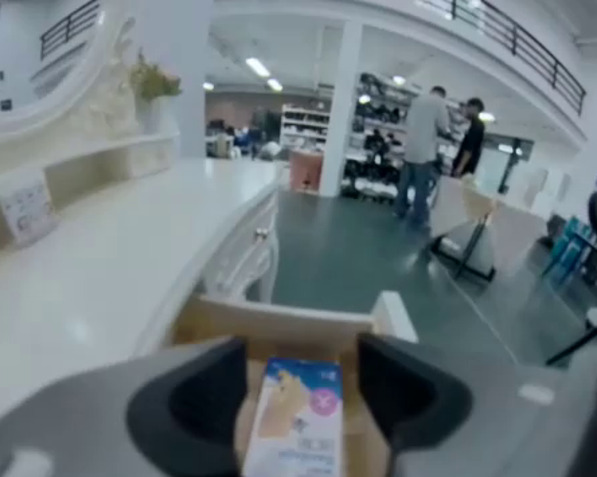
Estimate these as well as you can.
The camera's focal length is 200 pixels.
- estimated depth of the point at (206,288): 24.2 cm
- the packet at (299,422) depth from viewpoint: 16.3 cm
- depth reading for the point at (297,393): 18.9 cm
